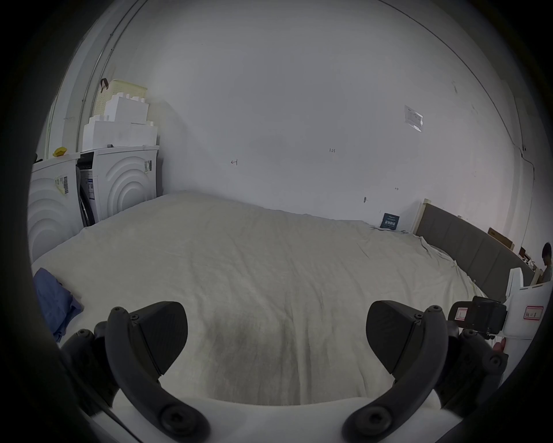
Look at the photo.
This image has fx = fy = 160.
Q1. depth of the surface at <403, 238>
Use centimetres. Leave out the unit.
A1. 93.3

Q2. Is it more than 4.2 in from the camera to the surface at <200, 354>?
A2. Yep

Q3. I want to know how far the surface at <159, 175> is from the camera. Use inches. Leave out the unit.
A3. 42.9

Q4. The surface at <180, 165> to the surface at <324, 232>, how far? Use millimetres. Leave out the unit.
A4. 1125

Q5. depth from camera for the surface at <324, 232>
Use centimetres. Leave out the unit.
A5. 82.1

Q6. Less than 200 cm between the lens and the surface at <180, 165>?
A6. Yep

